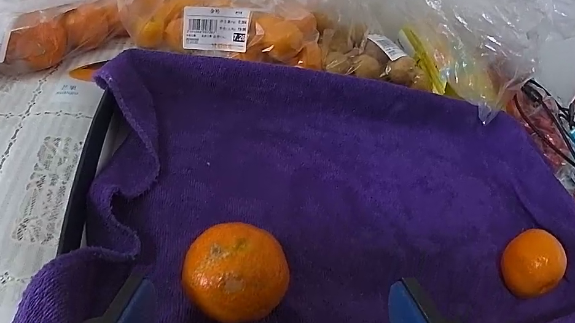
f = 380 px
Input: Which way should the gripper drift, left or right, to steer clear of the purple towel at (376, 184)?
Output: Left
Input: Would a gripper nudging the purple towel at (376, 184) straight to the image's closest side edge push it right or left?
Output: Right
